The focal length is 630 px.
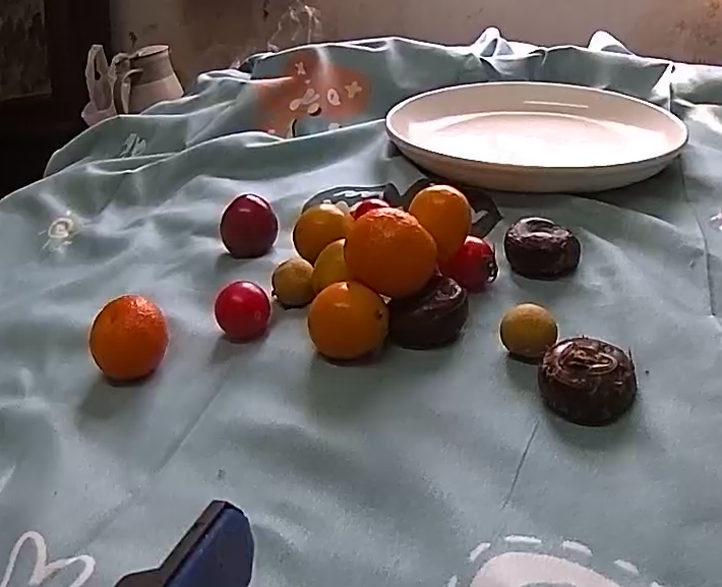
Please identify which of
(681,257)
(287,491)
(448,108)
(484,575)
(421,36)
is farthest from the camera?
(421,36)

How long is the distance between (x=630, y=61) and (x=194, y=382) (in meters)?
0.56

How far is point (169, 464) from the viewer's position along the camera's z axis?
0.26 meters

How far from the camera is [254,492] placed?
242 millimetres

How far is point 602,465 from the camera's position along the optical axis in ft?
0.74

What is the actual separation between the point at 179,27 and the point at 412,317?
1591mm

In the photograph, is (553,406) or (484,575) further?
(553,406)

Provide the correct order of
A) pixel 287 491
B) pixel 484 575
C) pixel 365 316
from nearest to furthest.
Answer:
pixel 484 575
pixel 287 491
pixel 365 316

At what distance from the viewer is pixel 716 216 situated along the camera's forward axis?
0.39m

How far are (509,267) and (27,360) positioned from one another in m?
0.30

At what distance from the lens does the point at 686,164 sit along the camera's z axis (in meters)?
0.44

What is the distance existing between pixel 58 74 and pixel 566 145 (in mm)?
1573

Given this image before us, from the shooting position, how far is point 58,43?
1516 millimetres

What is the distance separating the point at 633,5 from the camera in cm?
111.8

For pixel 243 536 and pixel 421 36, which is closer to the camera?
pixel 243 536

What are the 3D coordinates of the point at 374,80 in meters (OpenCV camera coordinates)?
(0.007, -0.226, 0.645)

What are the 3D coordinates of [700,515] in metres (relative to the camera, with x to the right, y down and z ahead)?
(0.120, 0.081, 0.191)

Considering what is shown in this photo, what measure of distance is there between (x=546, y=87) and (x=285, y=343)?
0.42 metres

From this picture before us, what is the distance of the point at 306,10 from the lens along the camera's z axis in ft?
4.39

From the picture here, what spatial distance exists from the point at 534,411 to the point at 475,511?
0.202 ft

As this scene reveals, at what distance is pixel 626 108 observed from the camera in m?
0.54

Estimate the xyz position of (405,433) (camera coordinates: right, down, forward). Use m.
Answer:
(0.018, 0.059, 0.257)

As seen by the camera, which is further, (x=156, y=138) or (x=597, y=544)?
(x=156, y=138)
